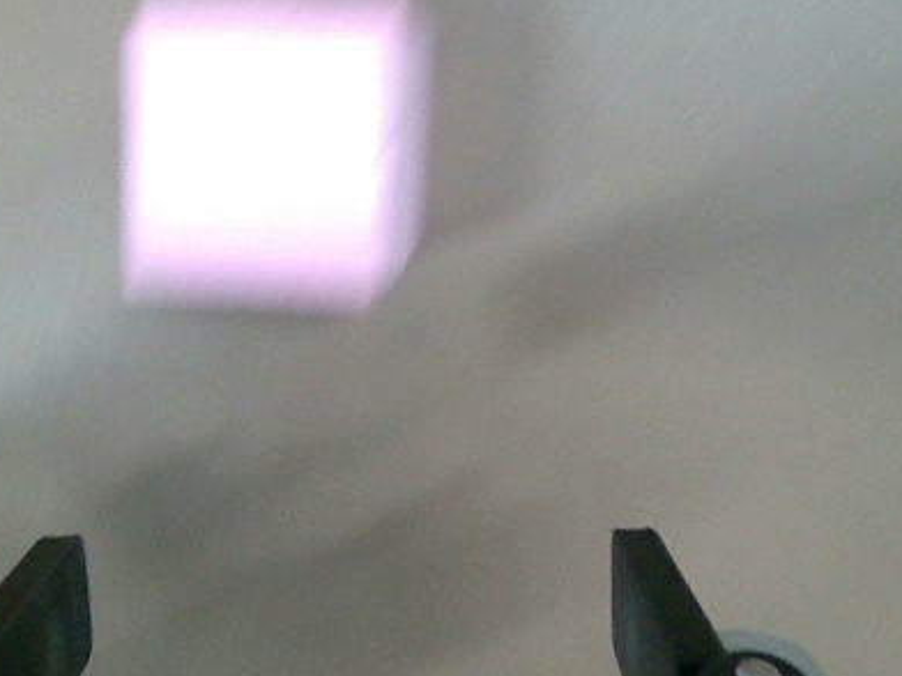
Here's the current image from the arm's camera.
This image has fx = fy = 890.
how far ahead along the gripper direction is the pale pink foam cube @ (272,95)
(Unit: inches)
approximately 1.5 inches

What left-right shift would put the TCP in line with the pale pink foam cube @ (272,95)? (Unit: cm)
1.9 centimetres to the left

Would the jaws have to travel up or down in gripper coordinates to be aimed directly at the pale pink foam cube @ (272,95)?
up

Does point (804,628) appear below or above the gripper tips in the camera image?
below

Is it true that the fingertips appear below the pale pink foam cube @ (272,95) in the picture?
yes

